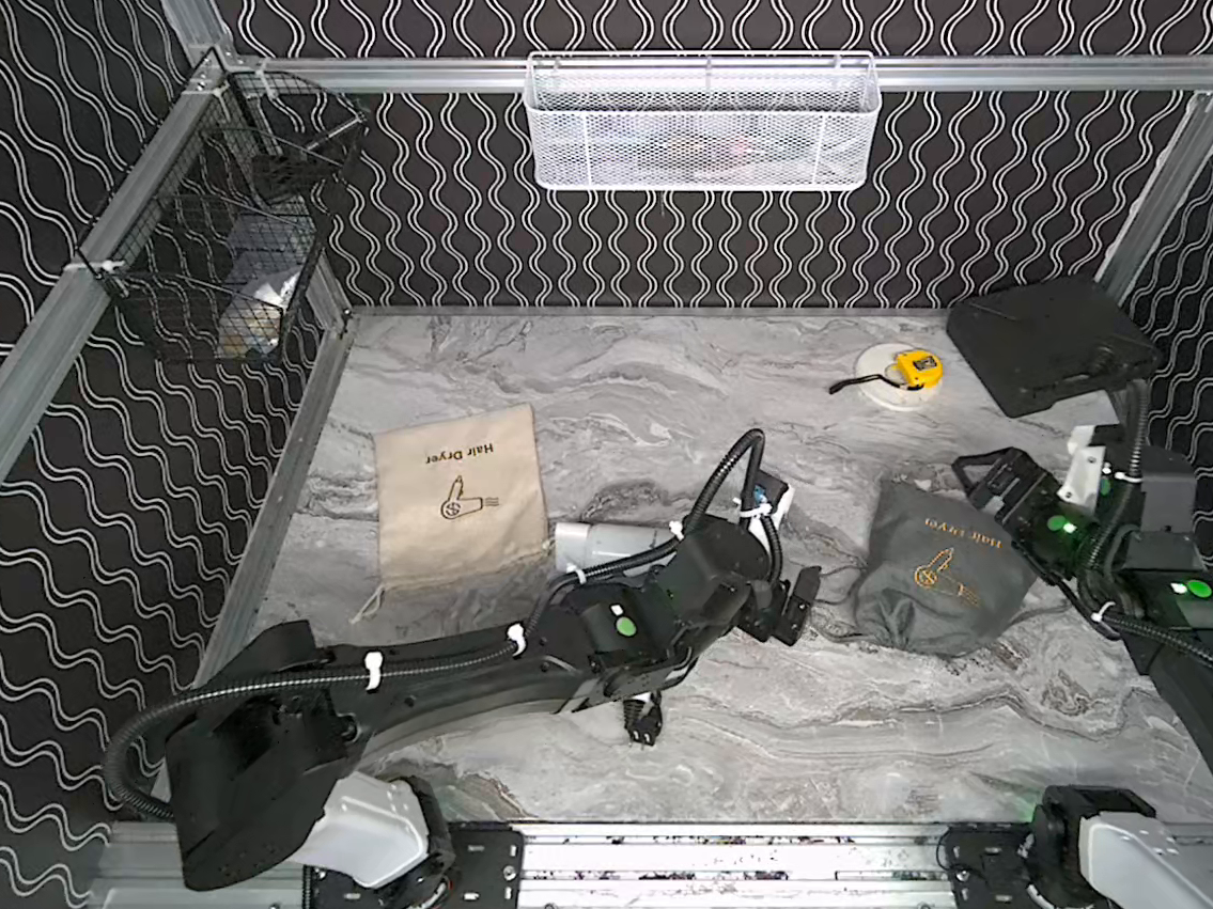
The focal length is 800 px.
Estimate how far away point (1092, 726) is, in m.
0.846
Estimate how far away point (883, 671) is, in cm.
88.0
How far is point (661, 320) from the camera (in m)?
1.223
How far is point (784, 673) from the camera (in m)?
0.884
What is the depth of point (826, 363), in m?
1.171
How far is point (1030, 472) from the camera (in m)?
0.721
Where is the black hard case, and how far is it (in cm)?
(1022, 345), 113.2 cm
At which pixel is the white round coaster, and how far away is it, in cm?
(879, 359), 116.8 cm
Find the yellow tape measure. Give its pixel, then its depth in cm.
(921, 369), 112.6 cm
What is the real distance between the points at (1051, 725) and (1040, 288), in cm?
64.8
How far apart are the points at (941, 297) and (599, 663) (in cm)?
91.3
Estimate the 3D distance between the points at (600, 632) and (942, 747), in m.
0.467
